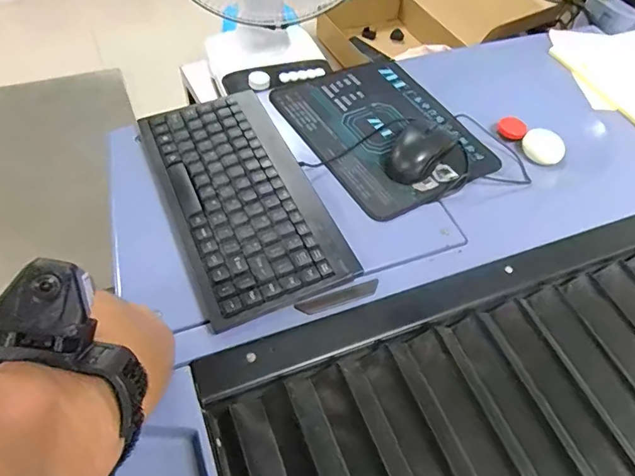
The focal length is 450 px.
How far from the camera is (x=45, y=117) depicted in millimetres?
984

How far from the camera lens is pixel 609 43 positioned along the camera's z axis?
2.499 feet

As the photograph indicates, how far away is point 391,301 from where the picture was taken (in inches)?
17.49

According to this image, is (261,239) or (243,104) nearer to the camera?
(261,239)

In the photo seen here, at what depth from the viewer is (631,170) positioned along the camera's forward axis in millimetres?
596

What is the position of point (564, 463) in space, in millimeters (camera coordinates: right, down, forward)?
(209, 190, 384)

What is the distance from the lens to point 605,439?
395 mm

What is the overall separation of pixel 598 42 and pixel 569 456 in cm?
68.9

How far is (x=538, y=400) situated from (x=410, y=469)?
0.142 m

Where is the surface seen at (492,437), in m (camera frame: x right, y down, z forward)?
(0.152, 0.172, 0.393)

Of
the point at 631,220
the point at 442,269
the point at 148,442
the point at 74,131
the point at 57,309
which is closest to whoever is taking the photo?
the point at 57,309

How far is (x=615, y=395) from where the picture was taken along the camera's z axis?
41.9 centimetres

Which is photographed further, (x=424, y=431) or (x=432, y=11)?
(x=432, y=11)

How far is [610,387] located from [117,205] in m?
0.552

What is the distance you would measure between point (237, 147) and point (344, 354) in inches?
10.18

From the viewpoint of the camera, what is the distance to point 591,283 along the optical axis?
0.487 metres

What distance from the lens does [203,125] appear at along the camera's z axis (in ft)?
1.757

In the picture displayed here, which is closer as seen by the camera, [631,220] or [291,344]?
[291,344]

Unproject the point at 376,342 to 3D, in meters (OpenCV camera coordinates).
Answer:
(0.055, 0.097, 0.421)

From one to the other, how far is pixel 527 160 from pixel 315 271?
370mm

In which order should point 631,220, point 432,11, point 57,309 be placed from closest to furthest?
1. point 57,309
2. point 631,220
3. point 432,11

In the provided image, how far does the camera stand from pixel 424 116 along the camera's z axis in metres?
0.611

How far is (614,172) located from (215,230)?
20.35 inches
